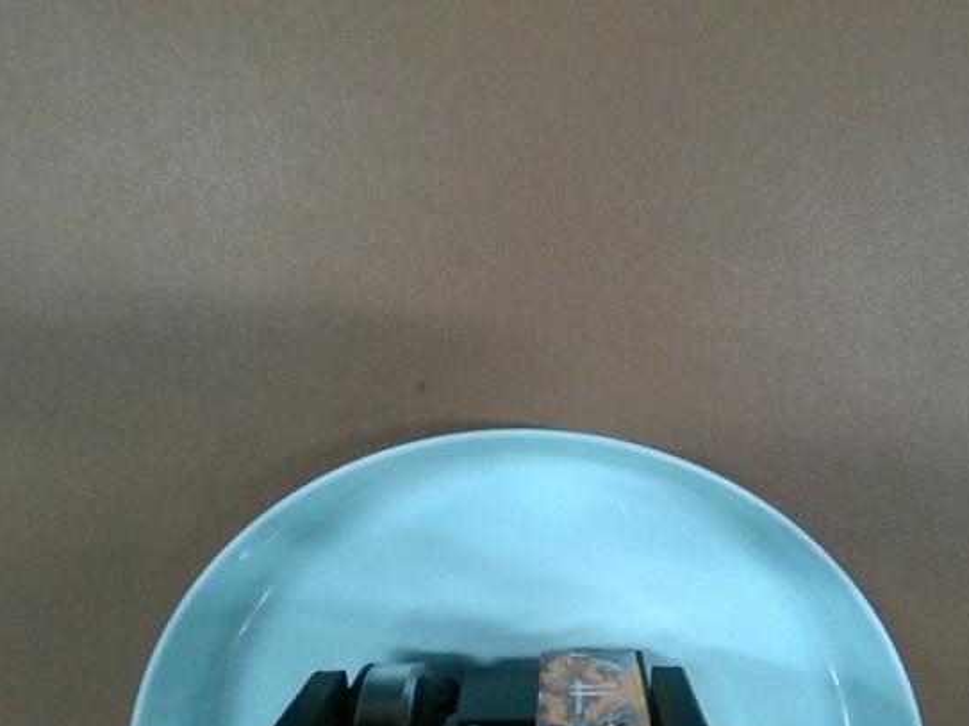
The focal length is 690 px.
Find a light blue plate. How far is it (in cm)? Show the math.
Pixel: (502, 537)
Edge pixels: (172, 620), (870, 608)
Apparent size = √((870 - 172)² + (620 - 608)²) = 698 px
True size ≈ 16.3 cm
Distance = focal length · true size / apparent size = 690 · 16.3 / 698 = 16.1 cm
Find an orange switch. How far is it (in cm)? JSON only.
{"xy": [582, 723], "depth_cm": 14.0}
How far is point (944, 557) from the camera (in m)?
0.173
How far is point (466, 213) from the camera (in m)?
0.162
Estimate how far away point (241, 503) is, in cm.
17.5
